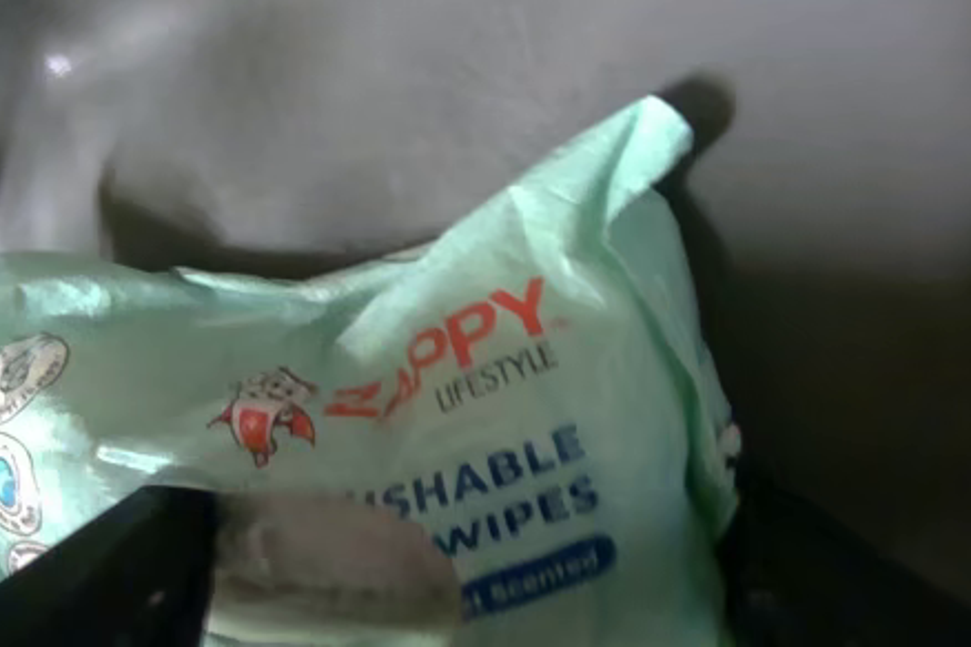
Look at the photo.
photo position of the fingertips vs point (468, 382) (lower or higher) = lower
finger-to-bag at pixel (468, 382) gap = 3 centimetres
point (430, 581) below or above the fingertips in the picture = below
